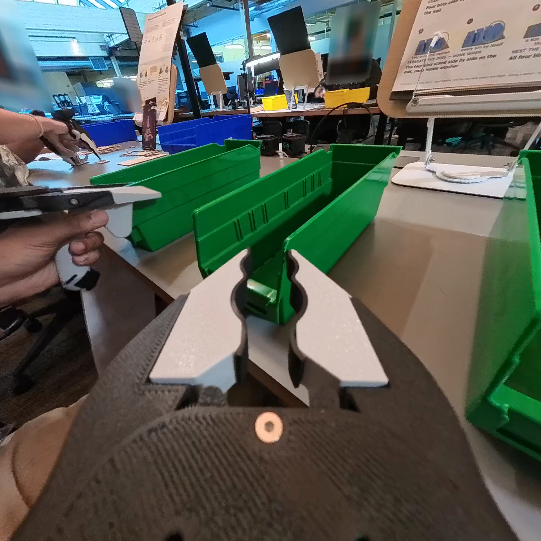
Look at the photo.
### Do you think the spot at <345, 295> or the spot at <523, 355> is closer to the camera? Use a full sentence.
Of the spot at <345, 295> and the spot at <523, 355>, the one in front from the camera's view is the spot at <345, 295>.

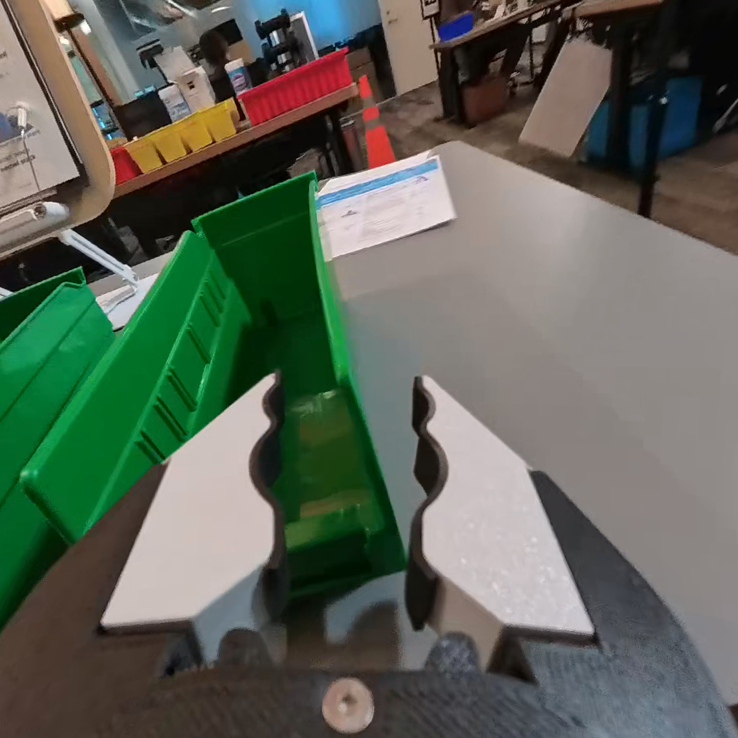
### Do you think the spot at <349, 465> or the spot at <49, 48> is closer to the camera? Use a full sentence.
Of the spot at <349, 465> and the spot at <49, 48>, the one in front from the camera's view is the spot at <349, 465>.

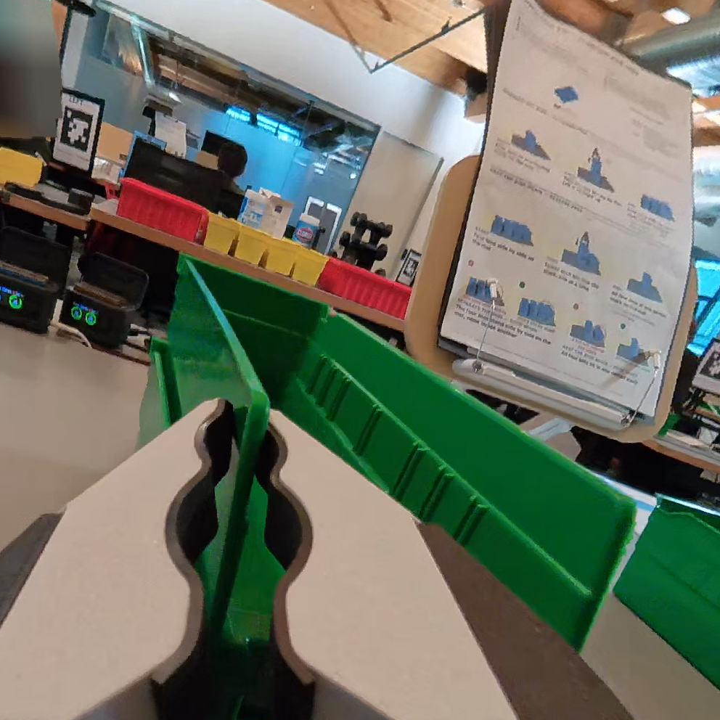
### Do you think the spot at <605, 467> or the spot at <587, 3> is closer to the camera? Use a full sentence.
Of the spot at <605, 467> and the spot at <587, 3>, the one in front from the camera's view is the spot at <605, 467>.

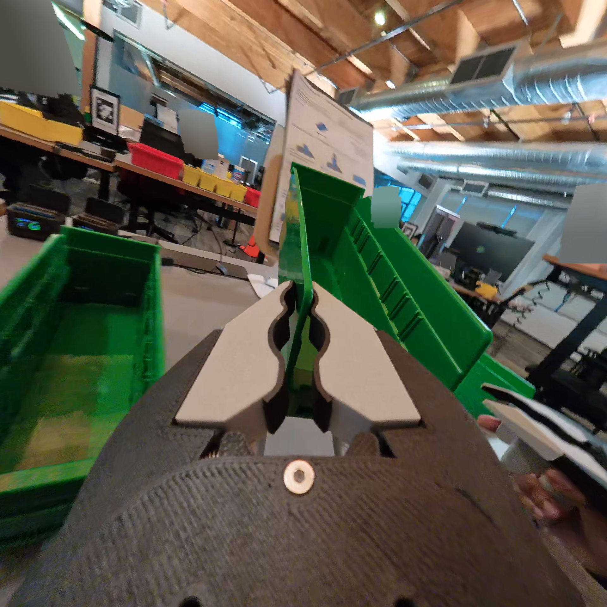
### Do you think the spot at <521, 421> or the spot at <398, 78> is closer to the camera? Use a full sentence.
Of the spot at <521, 421> and the spot at <398, 78>, the one in front from the camera's view is the spot at <521, 421>.

